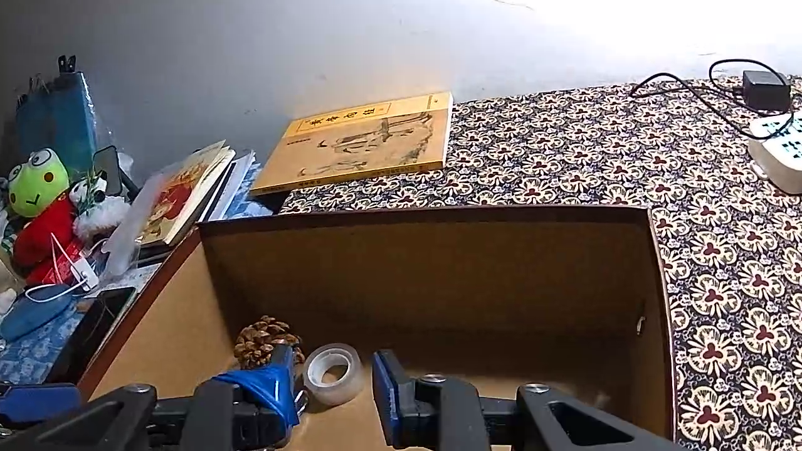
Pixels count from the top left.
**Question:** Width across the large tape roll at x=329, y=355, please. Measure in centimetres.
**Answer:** 4.1 cm

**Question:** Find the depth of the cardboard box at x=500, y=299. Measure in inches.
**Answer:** 11.3 in

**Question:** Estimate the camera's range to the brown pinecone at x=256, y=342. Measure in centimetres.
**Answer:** 31.4 cm

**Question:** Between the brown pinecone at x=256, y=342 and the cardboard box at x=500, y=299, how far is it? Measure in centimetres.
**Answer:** 16.6 cm

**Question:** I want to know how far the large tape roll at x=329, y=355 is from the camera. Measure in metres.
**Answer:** 0.324 m

